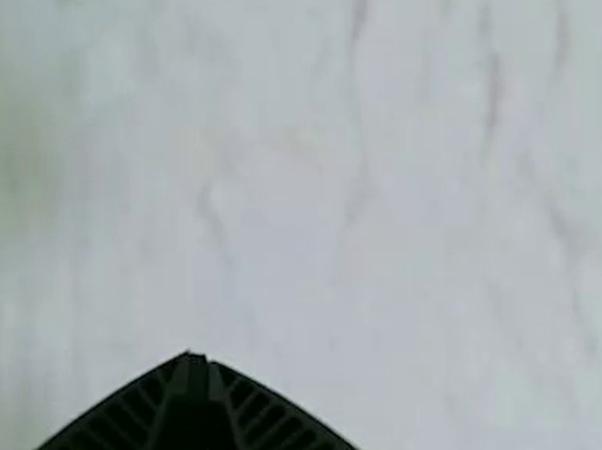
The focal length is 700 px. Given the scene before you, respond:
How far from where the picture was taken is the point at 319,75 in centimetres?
17.0

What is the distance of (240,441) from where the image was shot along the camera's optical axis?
0.103 metres

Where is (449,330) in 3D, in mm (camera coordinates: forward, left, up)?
(181, -38, -27)

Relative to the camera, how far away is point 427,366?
18.3 centimetres

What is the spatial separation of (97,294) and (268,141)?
5.8 cm

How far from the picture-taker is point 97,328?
0.580ft

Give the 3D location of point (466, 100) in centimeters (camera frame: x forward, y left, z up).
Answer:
(17.3, -3.9, 2.9)

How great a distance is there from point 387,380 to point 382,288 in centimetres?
2.5

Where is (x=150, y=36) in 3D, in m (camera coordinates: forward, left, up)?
(0.167, 0.035, 0.044)

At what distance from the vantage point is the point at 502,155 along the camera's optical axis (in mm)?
175

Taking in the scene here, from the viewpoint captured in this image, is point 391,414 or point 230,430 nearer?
point 230,430

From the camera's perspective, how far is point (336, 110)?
17.2 centimetres

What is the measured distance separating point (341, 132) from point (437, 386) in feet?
0.229

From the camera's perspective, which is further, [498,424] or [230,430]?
[498,424]

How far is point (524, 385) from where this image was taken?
0.606ft

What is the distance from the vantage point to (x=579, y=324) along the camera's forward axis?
0.183 meters

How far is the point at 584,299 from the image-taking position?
18.2 cm

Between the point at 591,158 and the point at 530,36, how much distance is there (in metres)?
0.032

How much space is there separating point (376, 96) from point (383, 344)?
0.202 ft

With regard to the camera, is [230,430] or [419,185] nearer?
[230,430]

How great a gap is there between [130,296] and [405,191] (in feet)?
0.241
